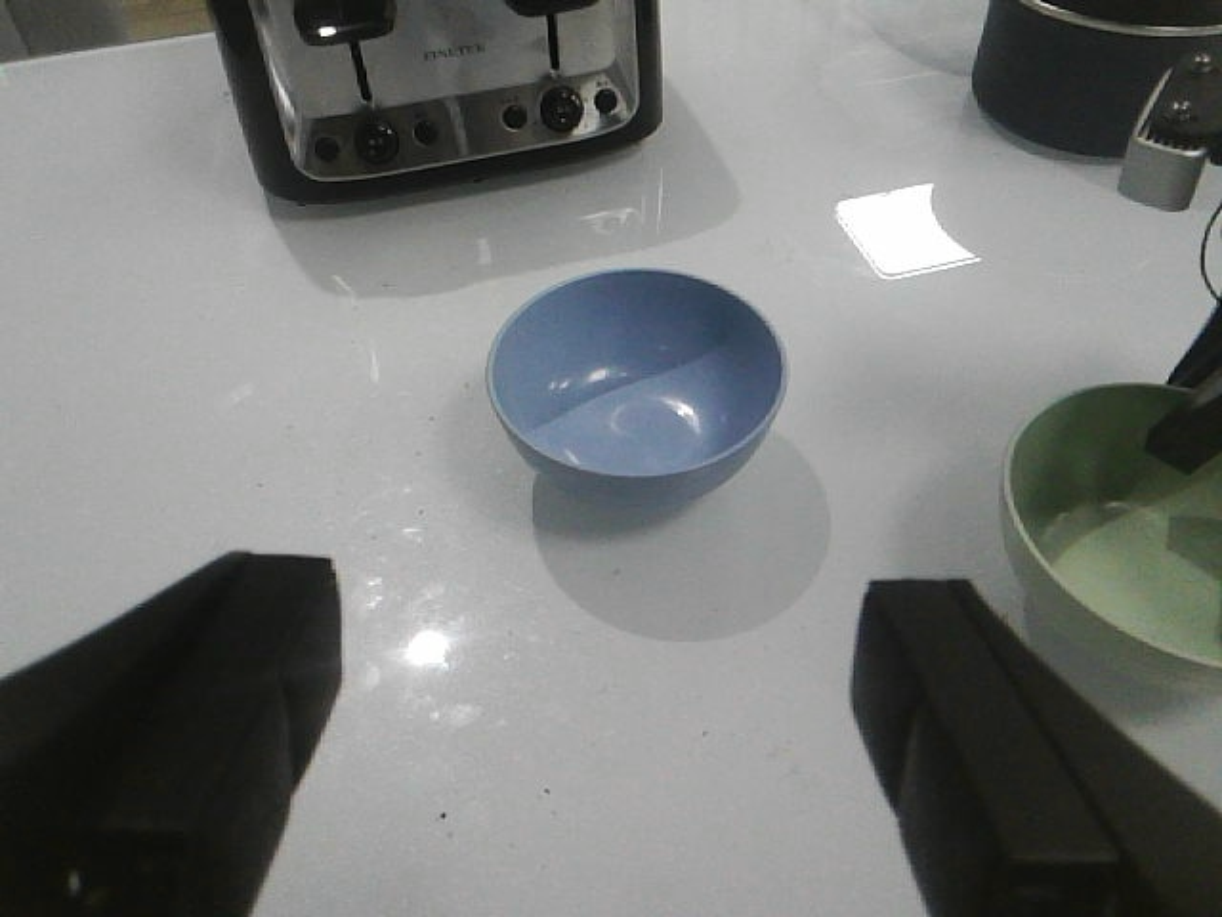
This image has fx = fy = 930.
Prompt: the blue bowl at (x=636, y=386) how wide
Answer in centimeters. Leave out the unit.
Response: 13.1

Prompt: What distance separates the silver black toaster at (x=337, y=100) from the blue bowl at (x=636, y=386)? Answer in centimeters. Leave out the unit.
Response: 25.8

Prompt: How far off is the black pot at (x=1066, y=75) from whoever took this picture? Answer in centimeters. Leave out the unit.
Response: 58.9

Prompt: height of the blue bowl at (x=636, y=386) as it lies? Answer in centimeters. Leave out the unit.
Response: 5.5

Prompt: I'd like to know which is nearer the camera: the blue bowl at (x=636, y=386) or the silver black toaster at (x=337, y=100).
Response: blue bowl

